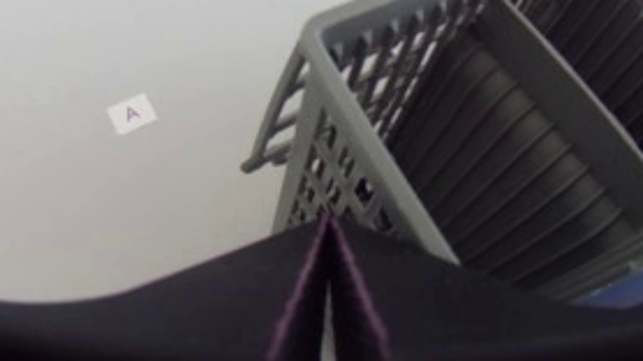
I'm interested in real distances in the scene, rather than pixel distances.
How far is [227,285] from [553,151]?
92 millimetres

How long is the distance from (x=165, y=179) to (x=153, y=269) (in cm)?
3.7

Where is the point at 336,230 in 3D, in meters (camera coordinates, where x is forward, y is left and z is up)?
(0.095, -0.003, -0.009)

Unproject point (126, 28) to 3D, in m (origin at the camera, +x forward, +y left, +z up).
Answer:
(0.226, 0.092, 0.068)

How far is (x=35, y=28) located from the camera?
216 millimetres

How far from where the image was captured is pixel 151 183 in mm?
197

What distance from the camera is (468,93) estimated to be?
0.132m

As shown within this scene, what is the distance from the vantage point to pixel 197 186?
0.659 feet

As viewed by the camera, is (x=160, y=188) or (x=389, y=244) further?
(x=160, y=188)

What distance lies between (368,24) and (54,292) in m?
0.149

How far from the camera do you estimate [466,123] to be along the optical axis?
136 millimetres

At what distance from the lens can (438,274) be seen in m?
0.071

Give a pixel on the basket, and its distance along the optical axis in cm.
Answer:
(373,153), 9.0 cm

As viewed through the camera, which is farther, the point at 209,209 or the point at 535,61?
the point at 209,209

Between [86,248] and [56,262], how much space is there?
13mm

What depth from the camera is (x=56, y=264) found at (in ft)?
0.579

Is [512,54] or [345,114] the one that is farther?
[512,54]

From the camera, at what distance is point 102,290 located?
0.177m
